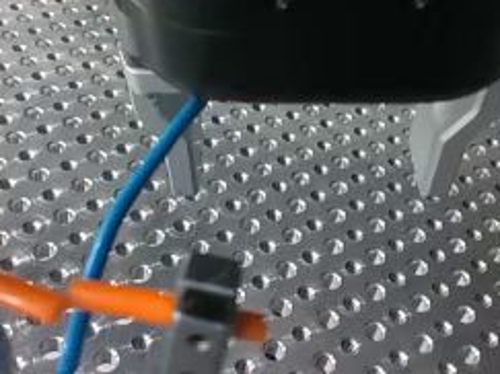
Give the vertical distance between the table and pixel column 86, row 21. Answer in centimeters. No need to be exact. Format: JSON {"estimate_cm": 0}
